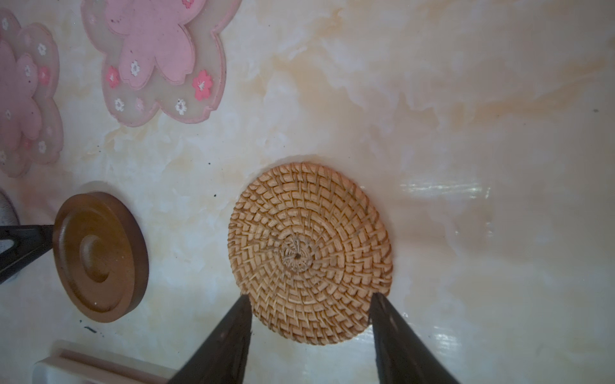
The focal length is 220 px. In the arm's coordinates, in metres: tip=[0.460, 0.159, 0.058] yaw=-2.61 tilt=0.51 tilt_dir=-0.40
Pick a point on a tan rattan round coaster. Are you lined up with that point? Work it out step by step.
Tan rattan round coaster: at (310, 247)
Spot straight below the gripper: (327, 269)
Offset right in the picture ≈ -0.010 m
Offset up in the picture ≈ 0.012 m
Picture right, in the arm's axes = (cos(yaw), sin(yaw)) = (cos(-2.61), sin(-2.61)) = (-0.862, -0.507)
Picture up, in the arm's axes = (-sin(yaw), cos(yaw)) = (0.507, -0.862)
Move = offset right × picture right + offset up × picture up = -0.010 × (-0.862, -0.507) + 0.012 × (0.507, -0.862) = (0.015, -0.005) m
Target = tip + move = (0.460, 0.159) + (0.015, -0.005) = (0.475, 0.154) m
Distance to move = √(0.015² + (-0.005)²) = 0.016 m
Lined up (within 0.02 m)? 0.016 < 0.02, so yes
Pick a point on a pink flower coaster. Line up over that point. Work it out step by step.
Pink flower coaster: at (156, 39)
Spot straight below the gripper: (327, 269)
Offset right in the picture ≈ -0.130 m
Offset up in the picture ≈ 0.147 m
Picture right, in the arm's axes = (cos(yaw), sin(yaw)) = (cos(-2.61), sin(-2.61)) = (-0.862, -0.507)
Picture up, in the arm's axes = (-sin(yaw), cos(yaw)) = (0.507, -0.862)
Move = offset right × picture right + offset up × picture up = -0.130 × (-0.862, -0.507) + 0.147 × (0.507, -0.862) = (0.187, -0.061) m
Target = tip + move = (0.460, 0.159) + (0.187, -0.061) = (0.647, 0.098) m
Distance to move = √(0.187² + (-0.061)²) = 0.197 m
Lined up to begin with (within 0.02 m)? 0.197 ≥ 0.02, so no
